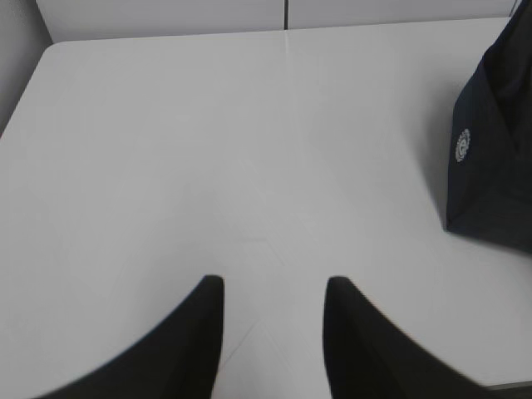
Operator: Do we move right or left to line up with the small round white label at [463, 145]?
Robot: Right
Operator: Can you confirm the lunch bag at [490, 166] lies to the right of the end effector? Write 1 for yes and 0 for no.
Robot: 1
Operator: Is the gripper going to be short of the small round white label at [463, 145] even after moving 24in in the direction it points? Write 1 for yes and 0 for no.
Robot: 0
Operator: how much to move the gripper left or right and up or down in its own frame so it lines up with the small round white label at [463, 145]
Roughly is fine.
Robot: 20cm right / 4cm down
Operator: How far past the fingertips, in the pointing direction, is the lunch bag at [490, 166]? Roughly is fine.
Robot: ~24cm
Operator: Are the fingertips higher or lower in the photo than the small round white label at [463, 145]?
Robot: Lower
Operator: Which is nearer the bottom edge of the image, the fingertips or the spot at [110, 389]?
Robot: The spot at [110, 389]
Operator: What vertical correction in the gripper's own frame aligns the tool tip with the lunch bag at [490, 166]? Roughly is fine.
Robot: 4cm down
